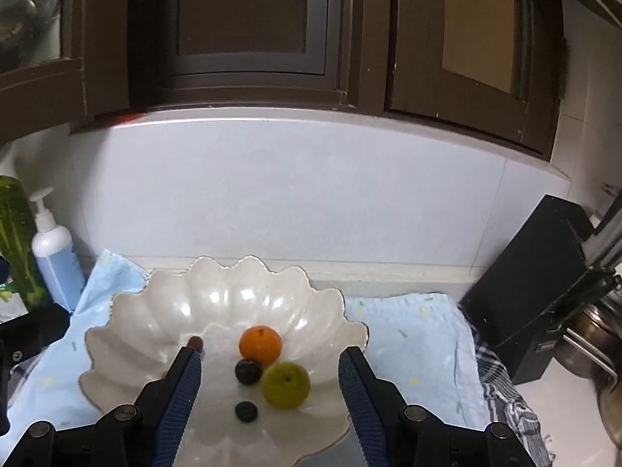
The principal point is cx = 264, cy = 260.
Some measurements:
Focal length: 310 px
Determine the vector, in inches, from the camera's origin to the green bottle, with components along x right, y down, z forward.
[-13.0, -2.9, 11.0]

